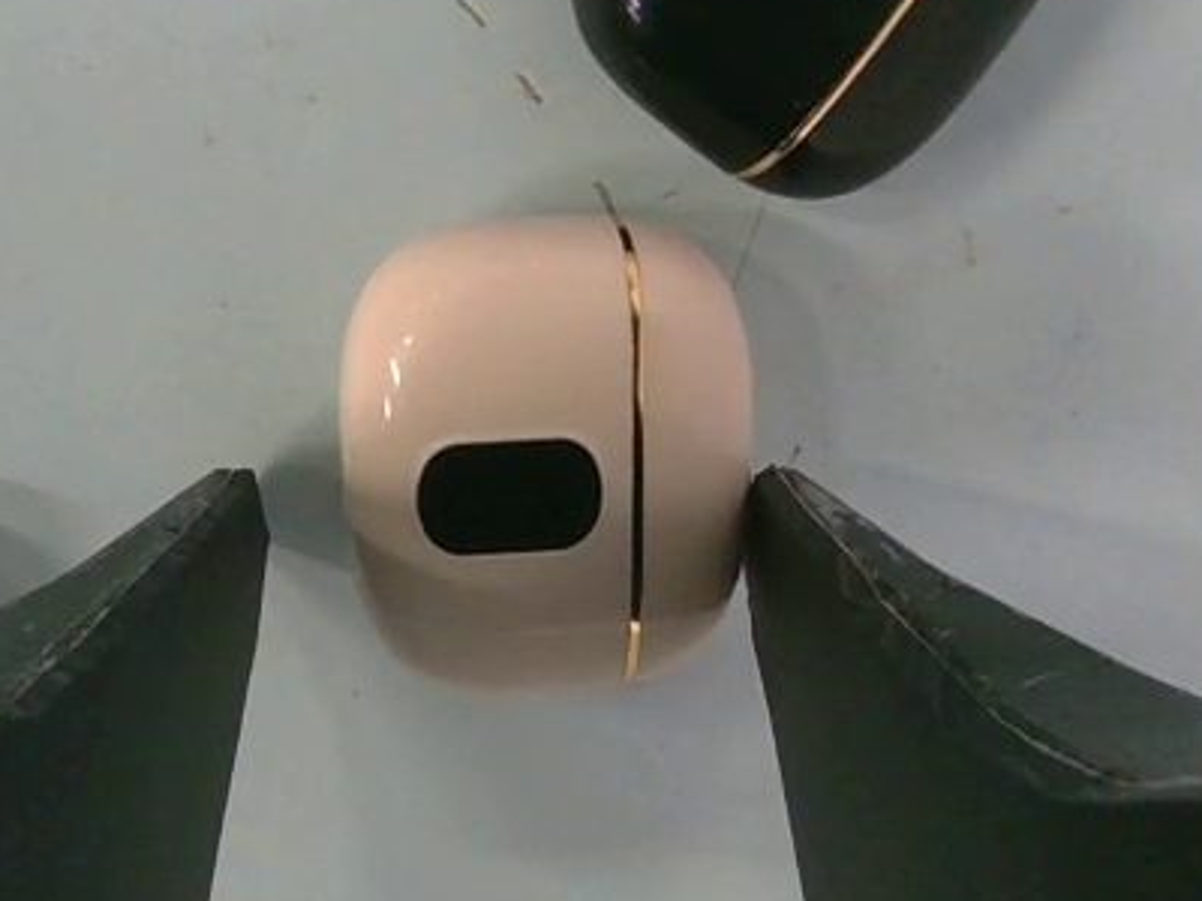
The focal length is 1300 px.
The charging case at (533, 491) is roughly 43 millimetres across.
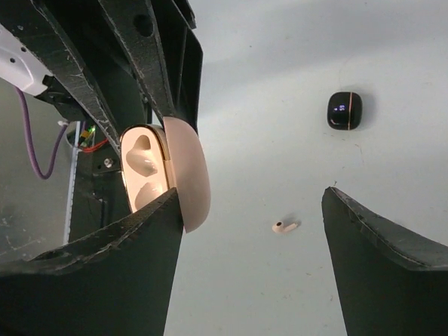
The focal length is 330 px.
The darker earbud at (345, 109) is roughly 45 millimetres across.
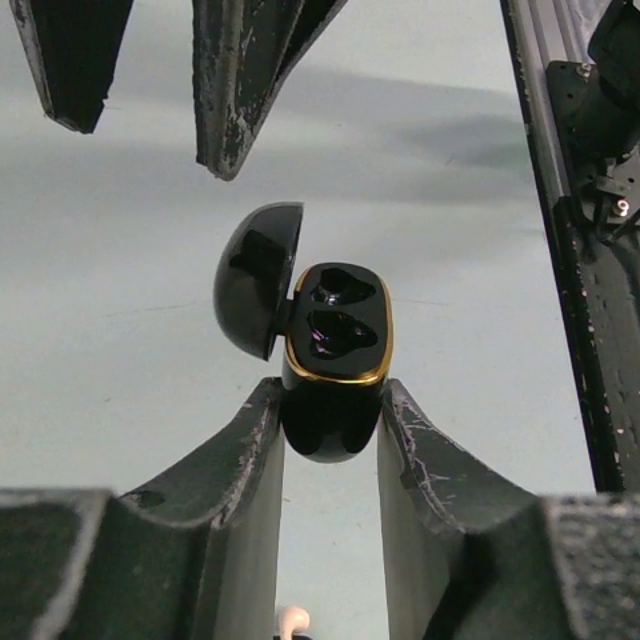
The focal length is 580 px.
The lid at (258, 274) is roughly 15 millimetres across.
